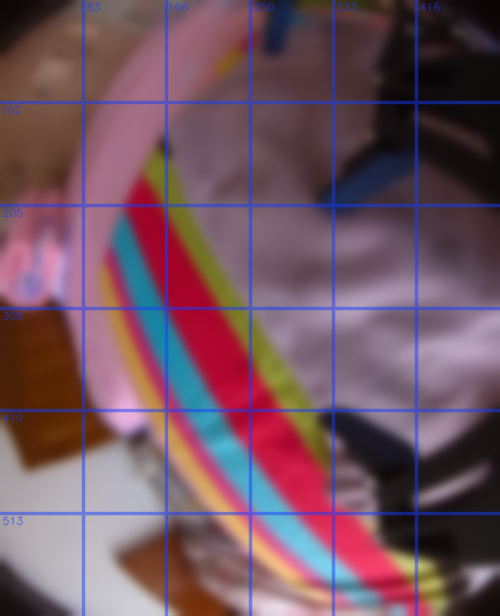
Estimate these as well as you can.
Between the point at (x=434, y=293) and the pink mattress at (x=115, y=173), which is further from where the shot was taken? The pink mattress at (x=115, y=173).
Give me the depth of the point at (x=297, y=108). 4.5 inches.
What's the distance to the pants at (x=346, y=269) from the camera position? 4.7 inches.
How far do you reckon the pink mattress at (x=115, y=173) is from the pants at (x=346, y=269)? 30.3 inches.
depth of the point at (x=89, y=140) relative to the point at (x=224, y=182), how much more 27.2 inches.
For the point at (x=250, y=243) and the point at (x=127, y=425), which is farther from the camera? The point at (x=127, y=425).
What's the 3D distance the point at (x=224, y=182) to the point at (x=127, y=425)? 41.2 inches.
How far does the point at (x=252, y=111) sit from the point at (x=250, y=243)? 4.0 inches.
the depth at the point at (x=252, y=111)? 5.0 inches.
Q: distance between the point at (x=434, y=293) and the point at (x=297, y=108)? 5.5 inches.
